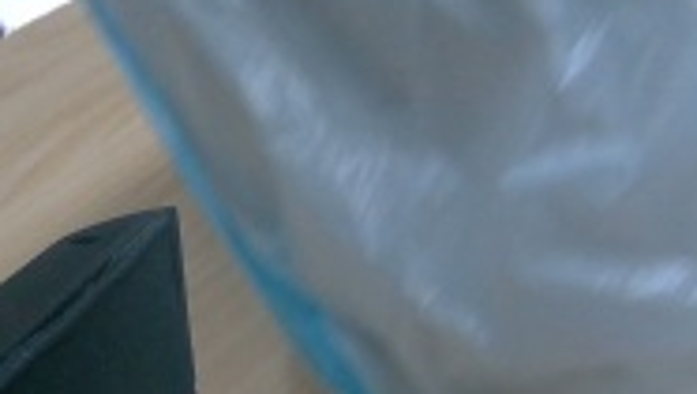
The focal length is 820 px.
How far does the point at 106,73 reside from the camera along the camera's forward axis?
535 millimetres

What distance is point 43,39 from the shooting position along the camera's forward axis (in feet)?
1.872

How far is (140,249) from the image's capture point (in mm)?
88

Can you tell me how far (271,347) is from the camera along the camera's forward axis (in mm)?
369

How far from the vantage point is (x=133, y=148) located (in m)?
0.479

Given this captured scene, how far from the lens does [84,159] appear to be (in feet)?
1.570

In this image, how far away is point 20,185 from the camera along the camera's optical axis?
1.535 feet

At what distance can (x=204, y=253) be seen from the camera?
0.415m

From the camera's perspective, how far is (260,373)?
0.361 meters

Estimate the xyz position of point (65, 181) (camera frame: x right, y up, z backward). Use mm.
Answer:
(-150, 8, -467)
